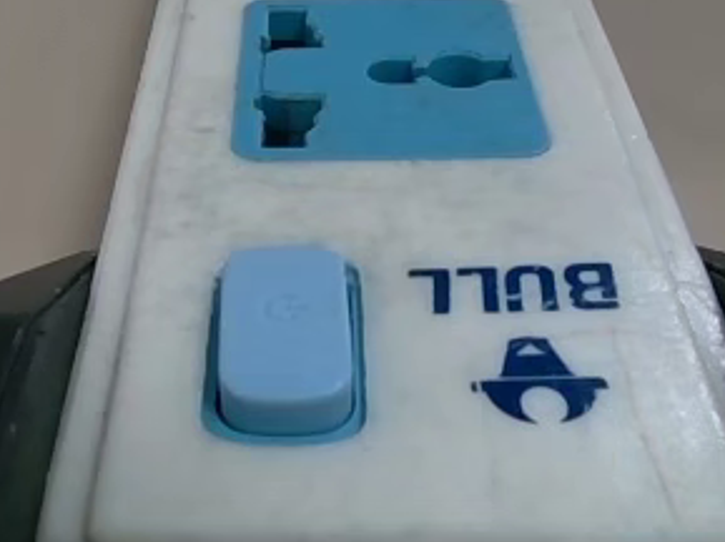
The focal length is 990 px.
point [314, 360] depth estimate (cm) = 8
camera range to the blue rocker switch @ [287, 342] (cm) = 8
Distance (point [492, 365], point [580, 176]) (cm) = 3
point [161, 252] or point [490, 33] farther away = point [490, 33]
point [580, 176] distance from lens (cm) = 10
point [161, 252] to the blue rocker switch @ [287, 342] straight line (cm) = 2
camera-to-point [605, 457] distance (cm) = 8
